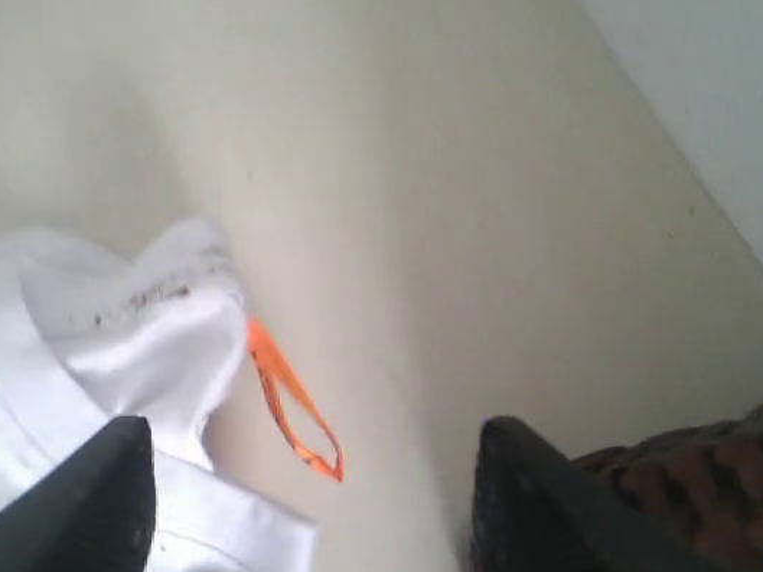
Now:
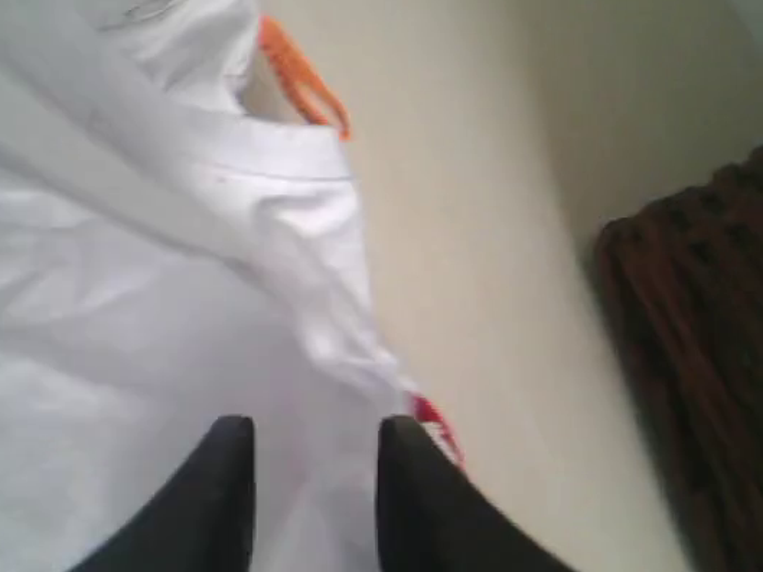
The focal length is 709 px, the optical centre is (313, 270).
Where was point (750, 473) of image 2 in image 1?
out of view
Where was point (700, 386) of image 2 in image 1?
out of view
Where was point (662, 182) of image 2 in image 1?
[596, 382]
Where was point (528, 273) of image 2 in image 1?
[401, 565]
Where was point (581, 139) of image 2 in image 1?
[482, 341]
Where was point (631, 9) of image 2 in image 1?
[549, 150]
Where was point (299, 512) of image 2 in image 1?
out of view
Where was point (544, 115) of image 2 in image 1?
[430, 317]
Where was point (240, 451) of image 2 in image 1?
on the gripper
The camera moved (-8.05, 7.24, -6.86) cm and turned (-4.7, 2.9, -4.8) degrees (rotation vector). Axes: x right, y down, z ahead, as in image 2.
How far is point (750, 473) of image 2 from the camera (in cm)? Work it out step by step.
In image 1: out of view, so can't triangulate
Depth by eye ≈ 23.2 cm
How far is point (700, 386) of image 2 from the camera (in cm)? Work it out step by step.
In image 1: out of view, so can't triangulate
Depth by eye ≈ 24.6 cm
